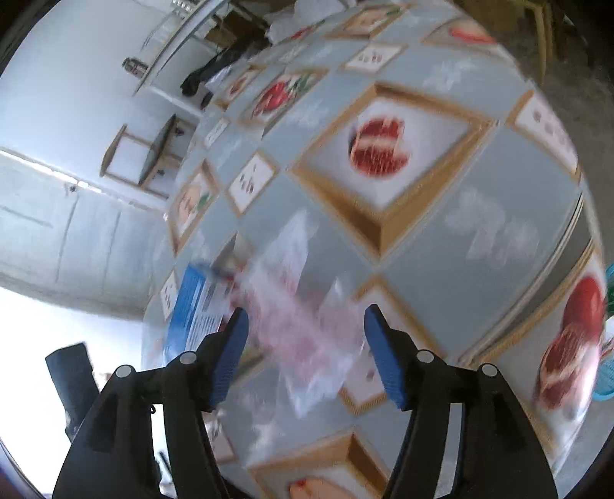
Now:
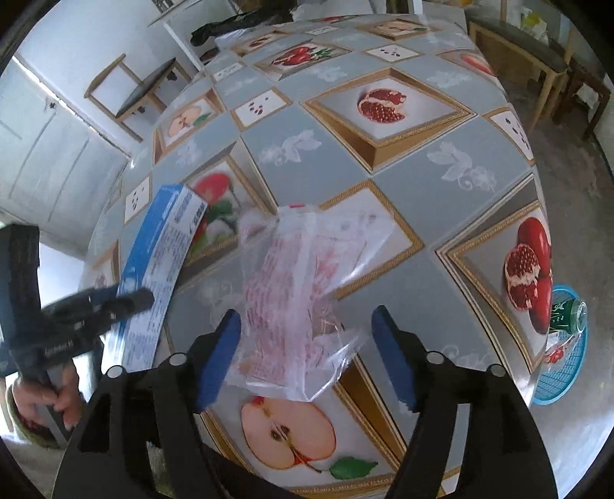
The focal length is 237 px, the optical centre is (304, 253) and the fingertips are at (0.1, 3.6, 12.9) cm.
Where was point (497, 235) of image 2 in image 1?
[538, 325]
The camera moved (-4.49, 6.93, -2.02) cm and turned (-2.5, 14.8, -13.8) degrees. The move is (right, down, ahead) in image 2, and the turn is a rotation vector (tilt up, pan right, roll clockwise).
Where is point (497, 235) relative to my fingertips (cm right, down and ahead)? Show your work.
Match in image 1: (538, 325)
Lens distortion: too large to triangulate
Depth ≈ 11.9 cm
Right of the camera ≈ 12.9 cm
Down from the camera ≈ -1.2 cm
From the fingertips = (right, down, depth) − fingertips = (12.9, -1.2, 11.9) − (0.1, 3.6, 12.9) = (12.8, -4.8, -1.0) cm
Between the fingers? no
